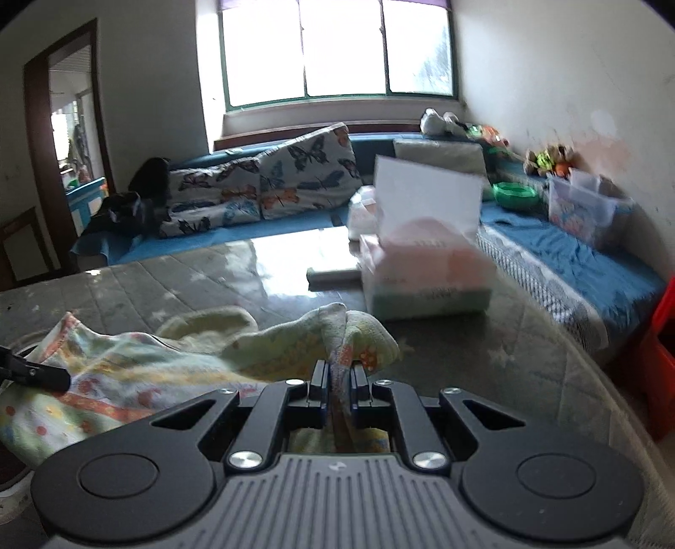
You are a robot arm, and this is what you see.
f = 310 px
Query: Is the camera closer to pixel column 141, row 174 than to pixel column 349, row 50?
Result: yes
Query: Please tell me the depth of pixel column 437, row 178 as seen from the camera.
Result: around 0.282 m
Query: I need the depth offset of pixel column 395, row 330 relative to pixel column 454, row 471, please.
Result: around 0.227 m
Query: Pixel column 383, row 52 is how far from the camera?
Result: around 2.133 m
Query: what is distance between pixel column 437, row 178 and pixel column 257, row 524
Result: around 0.306 m
Query: Distance from pixel column 349, row 50 to pixel column 454, row 471?
Result: around 2.955 m
